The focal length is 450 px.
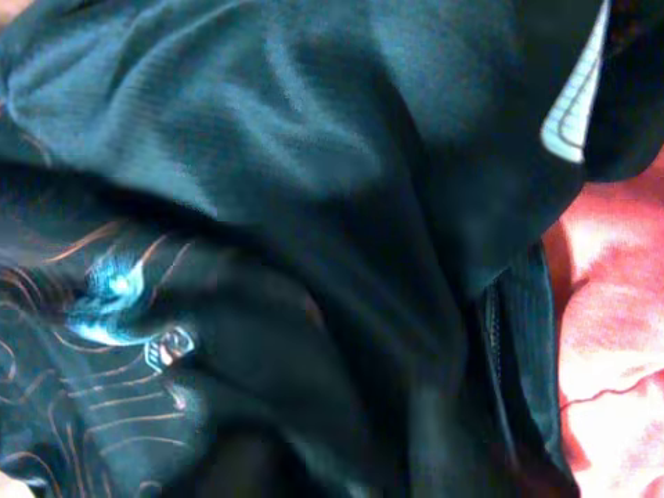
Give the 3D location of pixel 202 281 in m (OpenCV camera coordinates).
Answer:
(-0.046, 0.012, 0.162)

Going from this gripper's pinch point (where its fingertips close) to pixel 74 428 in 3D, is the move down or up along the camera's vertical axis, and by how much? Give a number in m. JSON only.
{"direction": "down", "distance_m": 0.061}

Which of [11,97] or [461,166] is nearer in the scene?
[461,166]

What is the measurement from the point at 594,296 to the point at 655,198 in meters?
0.03

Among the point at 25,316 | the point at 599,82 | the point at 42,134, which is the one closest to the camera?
the point at 599,82

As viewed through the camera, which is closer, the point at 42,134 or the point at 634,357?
the point at 634,357

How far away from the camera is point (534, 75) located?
107 millimetres

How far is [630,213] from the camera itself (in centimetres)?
11.5

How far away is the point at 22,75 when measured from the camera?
0.18 m

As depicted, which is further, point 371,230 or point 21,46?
point 21,46

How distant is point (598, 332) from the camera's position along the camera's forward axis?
124mm

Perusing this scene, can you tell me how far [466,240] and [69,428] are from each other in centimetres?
23.7

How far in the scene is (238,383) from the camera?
0.16 metres

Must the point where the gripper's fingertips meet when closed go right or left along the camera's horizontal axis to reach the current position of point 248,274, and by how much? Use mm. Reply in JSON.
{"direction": "left", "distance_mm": 31}

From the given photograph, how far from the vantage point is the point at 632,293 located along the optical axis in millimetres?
119

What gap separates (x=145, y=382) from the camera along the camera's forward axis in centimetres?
20.2

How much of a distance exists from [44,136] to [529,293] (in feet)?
0.62

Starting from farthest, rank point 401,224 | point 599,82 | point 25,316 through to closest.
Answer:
1. point 25,316
2. point 401,224
3. point 599,82

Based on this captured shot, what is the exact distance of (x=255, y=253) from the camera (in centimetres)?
15.1

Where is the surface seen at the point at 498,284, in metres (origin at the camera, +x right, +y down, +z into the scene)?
(0.048, 0.010, 0.128)

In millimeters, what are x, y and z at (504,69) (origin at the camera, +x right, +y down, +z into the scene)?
(43, -45, 110)

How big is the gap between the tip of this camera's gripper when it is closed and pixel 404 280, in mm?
46

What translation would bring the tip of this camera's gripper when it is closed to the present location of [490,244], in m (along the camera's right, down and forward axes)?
(0.041, -0.036, 0.027)

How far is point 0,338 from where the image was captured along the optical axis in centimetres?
23.9

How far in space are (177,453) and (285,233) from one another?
0.430 ft

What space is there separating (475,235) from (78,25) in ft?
0.51

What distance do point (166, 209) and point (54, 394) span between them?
0.15 meters
